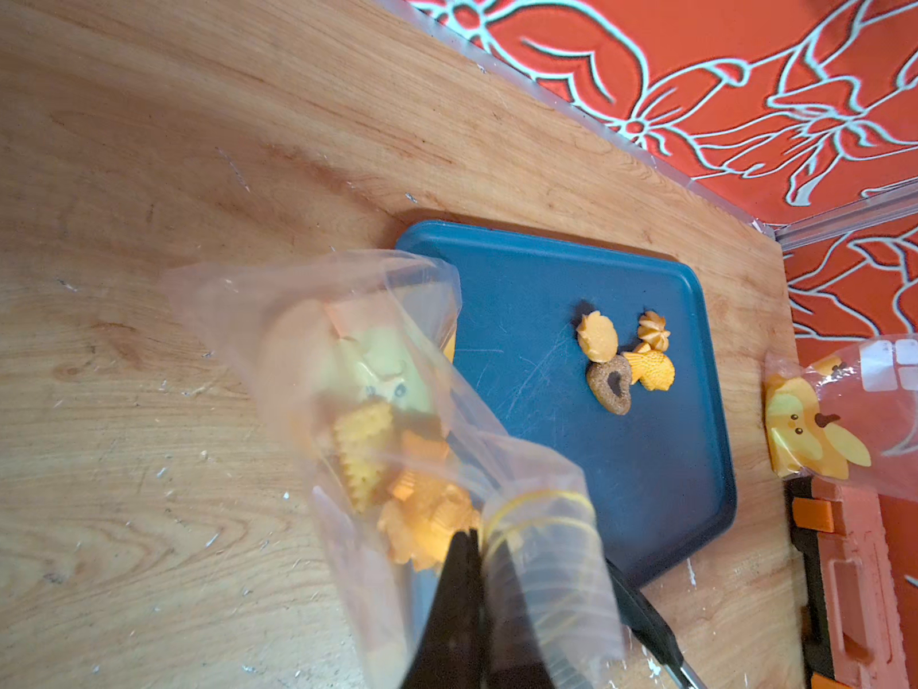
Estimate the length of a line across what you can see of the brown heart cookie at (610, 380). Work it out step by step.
Physical size ≈ 4.4 cm
Endpoints: (605, 362), (622, 414)
Size in the image = sqrt((622 - 605)^2 + (414 - 362)^2) = 55 px
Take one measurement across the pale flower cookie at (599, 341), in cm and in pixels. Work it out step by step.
Physical size ≈ 4.0 cm
Endpoints: (586, 315), (609, 360)
Size in the image = sqrt((609 - 586)^2 + (360 - 315)^2) = 51 px
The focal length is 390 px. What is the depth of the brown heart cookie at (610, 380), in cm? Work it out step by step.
Distance = focal length * physical size / size in the image = 390 * 4.4 / 55 = 31.2 cm
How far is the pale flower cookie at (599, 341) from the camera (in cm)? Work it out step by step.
Distance = focal length * physical size / size in the image = 390 * 4.0 / 51 = 30.6 cm
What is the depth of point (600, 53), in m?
0.362
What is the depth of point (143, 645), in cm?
15.8
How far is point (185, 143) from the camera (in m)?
0.195
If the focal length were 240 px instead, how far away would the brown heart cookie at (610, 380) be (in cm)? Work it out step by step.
Distance = focal length * physical size / size in the image = 240 * 4.4 / 55 = 19.2 cm
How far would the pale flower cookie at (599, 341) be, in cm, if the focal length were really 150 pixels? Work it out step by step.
Distance = focal length * physical size / size in the image = 150 * 4.0 / 51 = 11.8 cm
